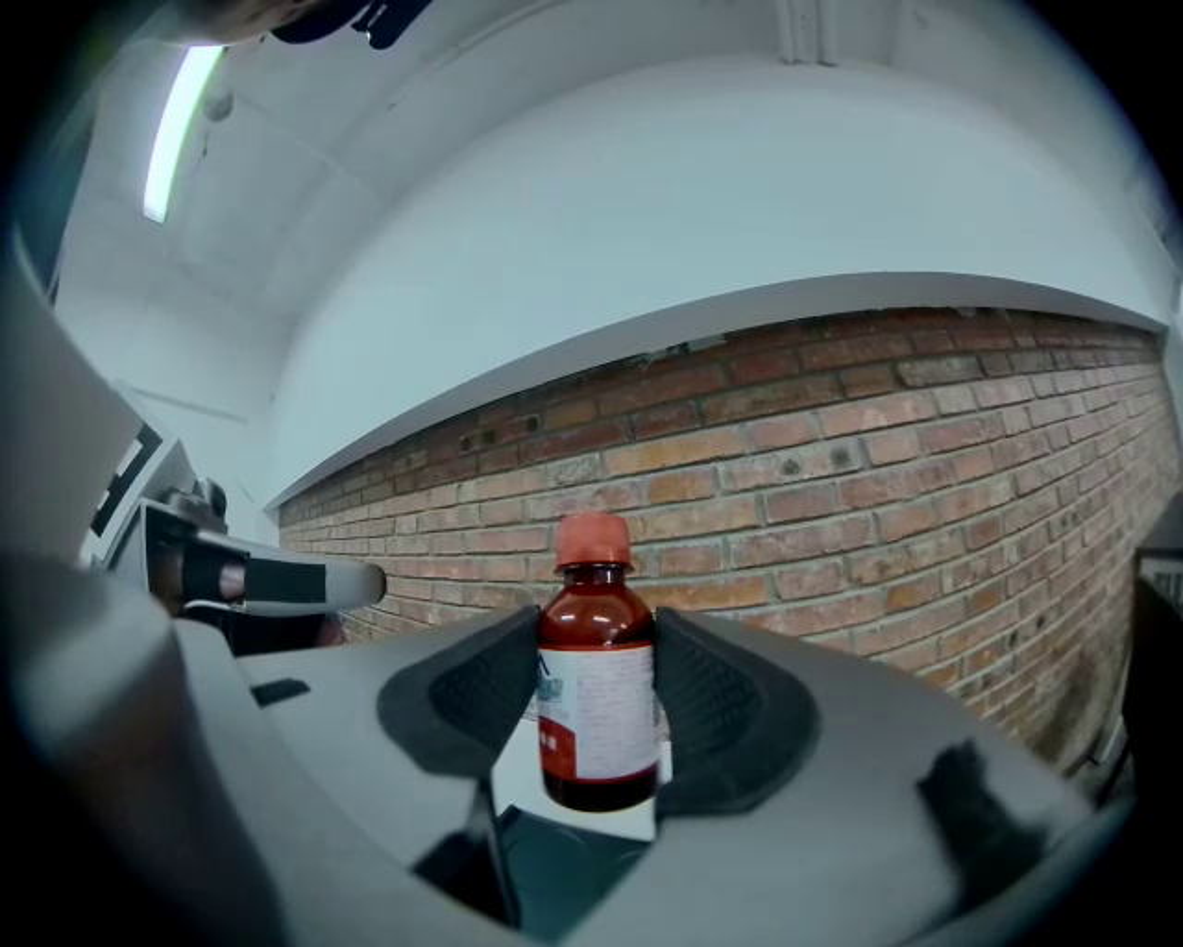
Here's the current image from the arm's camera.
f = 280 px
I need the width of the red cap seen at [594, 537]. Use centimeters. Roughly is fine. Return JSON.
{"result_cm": 2}
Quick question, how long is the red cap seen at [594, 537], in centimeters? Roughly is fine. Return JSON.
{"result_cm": 3}
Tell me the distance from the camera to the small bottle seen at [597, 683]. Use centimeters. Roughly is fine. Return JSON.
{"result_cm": 8}
